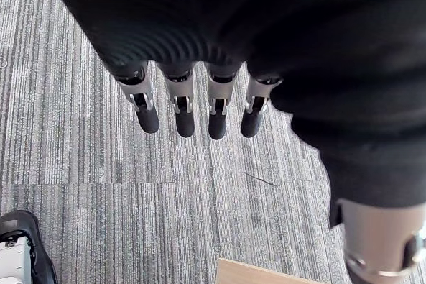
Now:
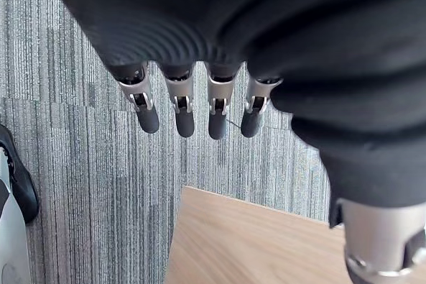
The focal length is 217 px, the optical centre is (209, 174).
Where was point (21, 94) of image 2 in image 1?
[50, 179]
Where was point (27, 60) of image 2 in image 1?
[59, 147]
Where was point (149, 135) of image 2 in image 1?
[176, 204]
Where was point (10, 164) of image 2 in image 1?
[32, 254]
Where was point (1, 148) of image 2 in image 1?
[25, 238]
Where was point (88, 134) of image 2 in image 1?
[115, 211]
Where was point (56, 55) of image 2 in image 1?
[86, 139]
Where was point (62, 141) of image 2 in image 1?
[87, 222]
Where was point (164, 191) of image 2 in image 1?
[196, 267]
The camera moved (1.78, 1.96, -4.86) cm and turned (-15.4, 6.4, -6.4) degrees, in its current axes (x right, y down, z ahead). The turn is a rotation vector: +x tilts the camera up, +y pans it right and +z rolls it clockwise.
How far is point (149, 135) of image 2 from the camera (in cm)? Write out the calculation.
Match in image 1: (176, 204)
Lens distortion: small
Corrected for the turn = (176, 204) rotated by (15.4, -6.4, 6.4) degrees = (151, 140)
Parallax in y = 140 - 135 = 5 px, too small to triangulate
Estimated depth ≈ 53.5 cm
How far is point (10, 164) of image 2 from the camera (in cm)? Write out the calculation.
Match in image 1: (32, 254)
Lens distortion: small
Corrected for the turn = (32, 254) rotated by (15.4, -6.4, 6.4) degrees = (-7, 175)
Parallax in x = -7 - 10 = -17 px
Pixels from centre = -7 - 209 = -216 px
Depth = (focal length × move right - pixels from centre × move ahead) / parallax = (217 × 1.78 - (-216) × (-4.86)) / (-17) = (386.26 - 1049.76) / (-17) = -663.5 / (-17) = 39.0 cm
